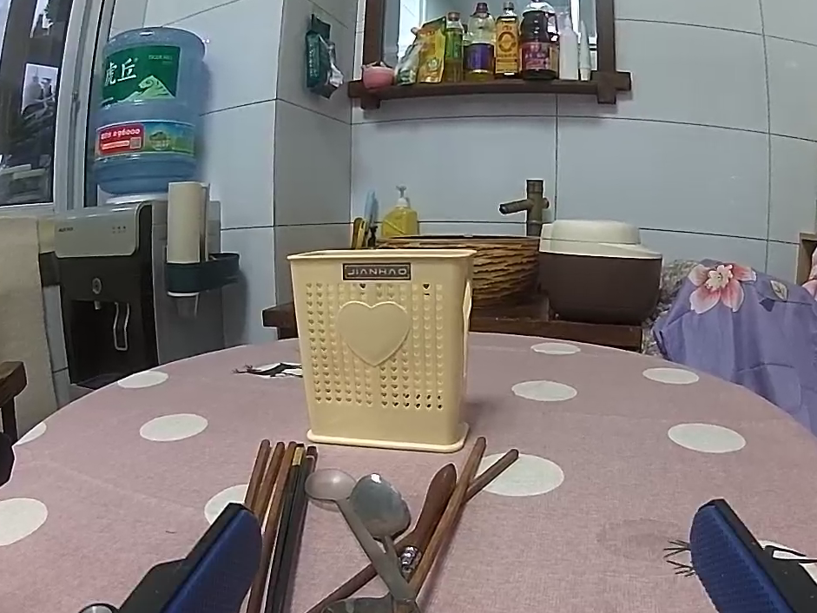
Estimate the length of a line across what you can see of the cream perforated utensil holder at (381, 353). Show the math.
Actual size ~ 13.3 cm
Opposite edges: (300, 350), (466, 350)
Size in the image = 466 - 300 = 166 px
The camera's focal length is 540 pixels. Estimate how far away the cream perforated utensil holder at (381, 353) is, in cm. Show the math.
Distance = focal length * actual size / size in the image = 540 * 13.3 / 166 = 43.3 cm
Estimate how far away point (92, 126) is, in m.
1.007
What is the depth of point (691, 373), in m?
0.634
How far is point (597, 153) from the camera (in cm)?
132.0
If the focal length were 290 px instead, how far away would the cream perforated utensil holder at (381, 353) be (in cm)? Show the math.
Distance = focal length * actual size / size in the image = 290 * 13.3 / 166 = 23.2 cm
